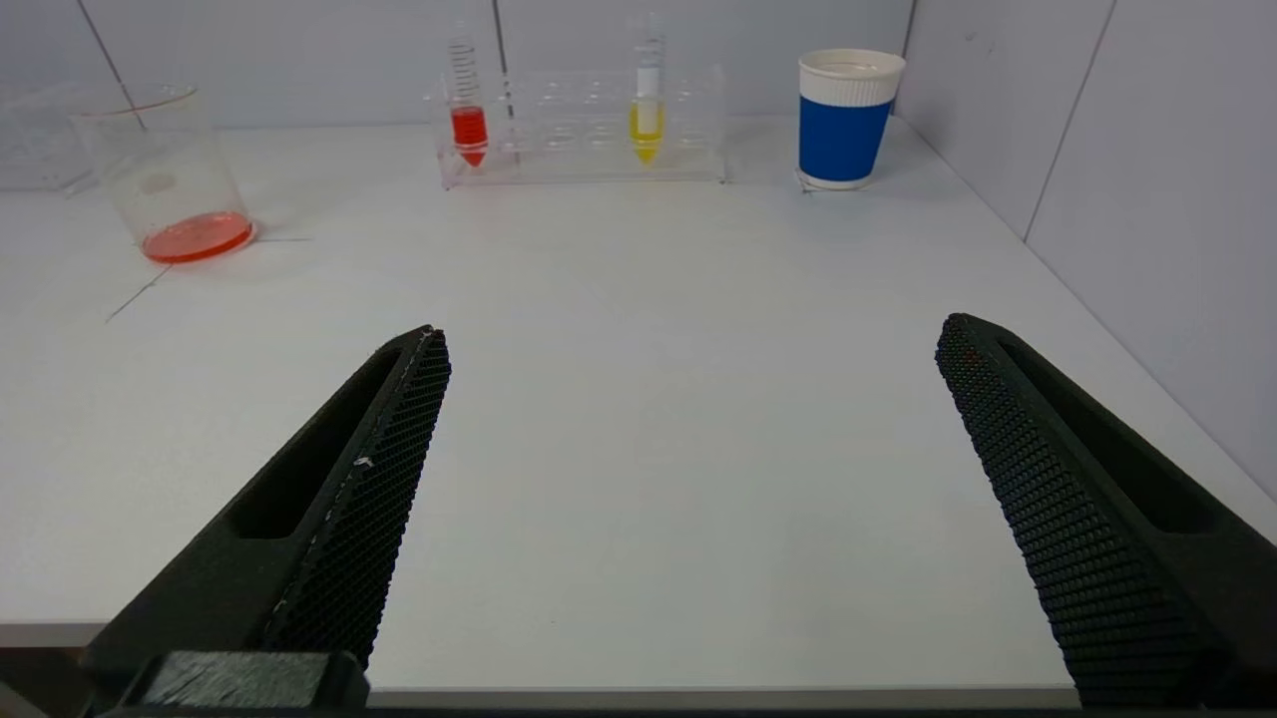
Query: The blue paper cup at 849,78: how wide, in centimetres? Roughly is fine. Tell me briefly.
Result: 6 centimetres
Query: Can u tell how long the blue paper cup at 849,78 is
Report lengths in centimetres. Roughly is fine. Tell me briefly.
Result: 11 centimetres.
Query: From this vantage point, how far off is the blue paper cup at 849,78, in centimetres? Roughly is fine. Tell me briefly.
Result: I'd estimate 46 centimetres.
